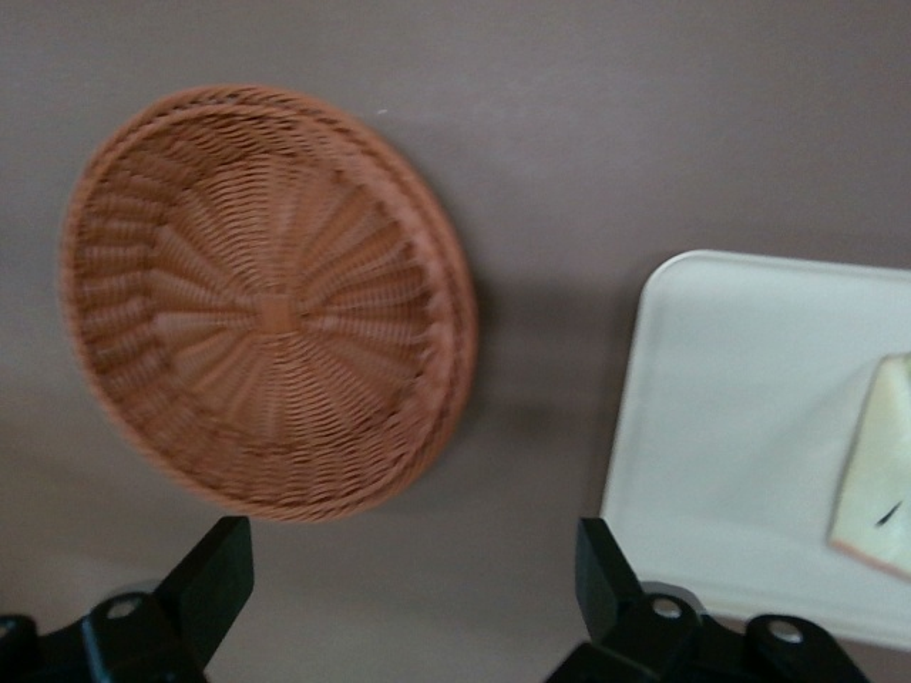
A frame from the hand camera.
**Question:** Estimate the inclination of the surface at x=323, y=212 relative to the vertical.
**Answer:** 89°

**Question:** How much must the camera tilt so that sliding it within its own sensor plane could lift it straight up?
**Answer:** 72°

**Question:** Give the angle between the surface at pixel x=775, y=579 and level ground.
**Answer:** 0°

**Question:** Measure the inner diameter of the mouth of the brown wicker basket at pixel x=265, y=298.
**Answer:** 11 in

